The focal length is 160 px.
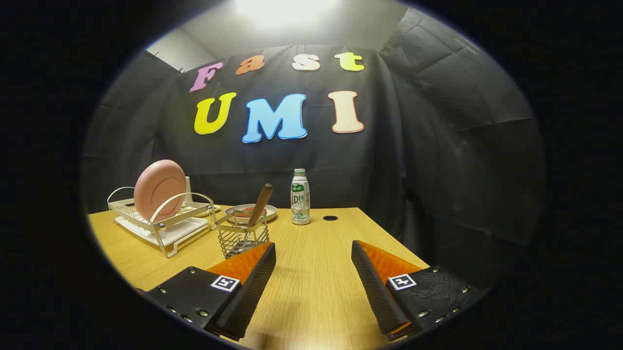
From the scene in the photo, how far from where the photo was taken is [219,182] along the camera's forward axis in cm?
74.6

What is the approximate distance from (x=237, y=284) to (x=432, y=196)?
736mm

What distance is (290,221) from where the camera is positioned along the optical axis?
542 mm

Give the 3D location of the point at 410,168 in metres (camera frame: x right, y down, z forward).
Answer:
(0.466, -0.072, 0.704)

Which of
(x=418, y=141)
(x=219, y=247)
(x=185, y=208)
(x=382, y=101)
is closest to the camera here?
(x=219, y=247)

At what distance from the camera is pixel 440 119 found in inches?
18.61

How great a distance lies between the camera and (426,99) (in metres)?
0.515

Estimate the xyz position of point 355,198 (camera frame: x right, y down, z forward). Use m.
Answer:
(0.189, 0.098, 0.768)

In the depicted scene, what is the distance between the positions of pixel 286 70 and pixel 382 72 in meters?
0.610

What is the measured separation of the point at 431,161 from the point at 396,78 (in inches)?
24.42

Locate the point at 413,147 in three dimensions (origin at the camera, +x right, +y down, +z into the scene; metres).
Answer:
(0.475, -0.195, 0.670)

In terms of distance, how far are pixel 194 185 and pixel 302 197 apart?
0.714 metres

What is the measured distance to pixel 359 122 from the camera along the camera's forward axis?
30.03 inches

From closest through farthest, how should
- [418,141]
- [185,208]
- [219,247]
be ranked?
[219,247] → [185,208] → [418,141]

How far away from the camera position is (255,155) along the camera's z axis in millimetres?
753

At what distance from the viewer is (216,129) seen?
0.741m

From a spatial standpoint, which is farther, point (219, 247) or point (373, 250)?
point (219, 247)

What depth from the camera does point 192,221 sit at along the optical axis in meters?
0.375

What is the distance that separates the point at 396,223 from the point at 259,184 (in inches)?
29.72

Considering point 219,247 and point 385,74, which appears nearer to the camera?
point 219,247

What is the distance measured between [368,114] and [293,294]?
896 millimetres

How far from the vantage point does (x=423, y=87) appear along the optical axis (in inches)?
19.92
